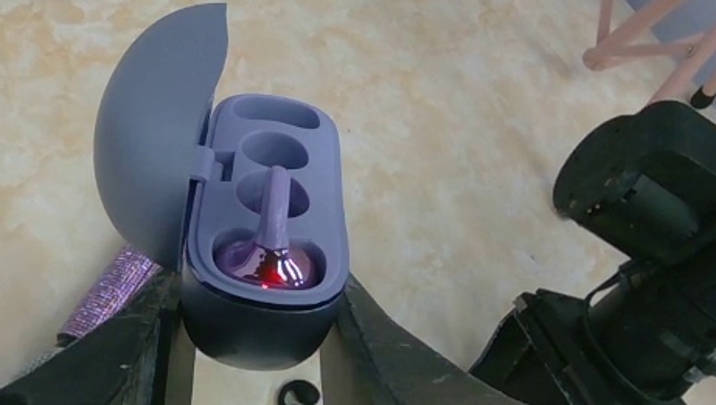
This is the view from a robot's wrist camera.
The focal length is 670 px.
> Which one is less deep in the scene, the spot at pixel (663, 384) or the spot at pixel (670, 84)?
The spot at pixel (663, 384) and the spot at pixel (670, 84) differ in depth, and the closer of them is the spot at pixel (663, 384).
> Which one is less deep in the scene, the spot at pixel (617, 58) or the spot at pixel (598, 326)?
The spot at pixel (617, 58) and the spot at pixel (598, 326) differ in depth, and the closer of them is the spot at pixel (598, 326).
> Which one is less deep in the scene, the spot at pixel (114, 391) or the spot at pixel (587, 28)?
The spot at pixel (114, 391) and the spot at pixel (587, 28) differ in depth, and the closer of them is the spot at pixel (114, 391).
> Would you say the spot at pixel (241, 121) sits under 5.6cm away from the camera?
no
